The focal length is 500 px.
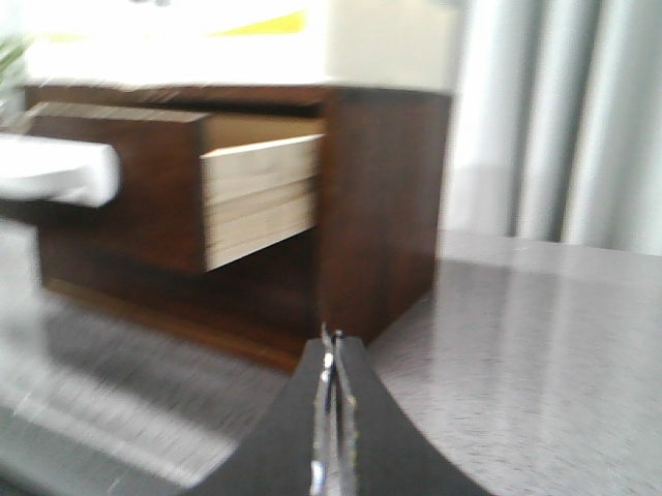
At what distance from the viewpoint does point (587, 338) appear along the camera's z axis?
0.446m

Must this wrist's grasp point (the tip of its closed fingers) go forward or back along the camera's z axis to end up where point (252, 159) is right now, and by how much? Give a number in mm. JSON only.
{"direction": "forward", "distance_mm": 161}

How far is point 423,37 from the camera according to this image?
422mm

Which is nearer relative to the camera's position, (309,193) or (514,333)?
(309,193)

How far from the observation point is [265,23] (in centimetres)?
33.4

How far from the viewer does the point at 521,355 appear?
41.3 cm

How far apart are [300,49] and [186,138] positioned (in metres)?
0.121

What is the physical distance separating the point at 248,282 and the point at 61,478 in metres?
0.161

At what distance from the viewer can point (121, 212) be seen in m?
0.280

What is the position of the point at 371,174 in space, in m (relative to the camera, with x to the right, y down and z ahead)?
(0.027, -0.047, 0.376)

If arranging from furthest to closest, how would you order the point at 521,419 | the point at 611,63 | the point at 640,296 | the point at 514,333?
1. the point at 611,63
2. the point at 640,296
3. the point at 514,333
4. the point at 521,419

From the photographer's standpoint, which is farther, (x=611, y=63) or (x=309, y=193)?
(x=611, y=63)

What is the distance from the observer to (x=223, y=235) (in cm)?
26.8

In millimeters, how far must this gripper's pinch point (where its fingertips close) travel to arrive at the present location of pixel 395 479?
54

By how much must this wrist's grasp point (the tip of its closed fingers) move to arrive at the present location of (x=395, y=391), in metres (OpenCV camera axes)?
(0.042, 0.077, 0.242)

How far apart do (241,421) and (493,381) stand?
0.183m

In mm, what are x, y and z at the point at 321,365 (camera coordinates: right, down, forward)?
(-3, 25, 97)

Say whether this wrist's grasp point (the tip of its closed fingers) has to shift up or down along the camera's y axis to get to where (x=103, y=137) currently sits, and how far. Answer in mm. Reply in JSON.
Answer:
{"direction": "up", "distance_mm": 85}

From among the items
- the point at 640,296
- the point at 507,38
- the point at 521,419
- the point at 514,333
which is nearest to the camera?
the point at 521,419

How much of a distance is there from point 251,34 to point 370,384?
0.303 m

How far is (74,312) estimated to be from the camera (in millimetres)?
473

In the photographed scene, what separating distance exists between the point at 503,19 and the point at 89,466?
722 millimetres

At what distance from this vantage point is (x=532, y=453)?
0.299m

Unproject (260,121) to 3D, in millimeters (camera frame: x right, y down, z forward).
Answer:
(-54, -84, 368)

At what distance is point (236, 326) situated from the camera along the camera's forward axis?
389 mm

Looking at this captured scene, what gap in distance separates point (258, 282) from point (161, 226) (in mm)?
115

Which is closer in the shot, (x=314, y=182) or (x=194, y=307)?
(x=314, y=182)
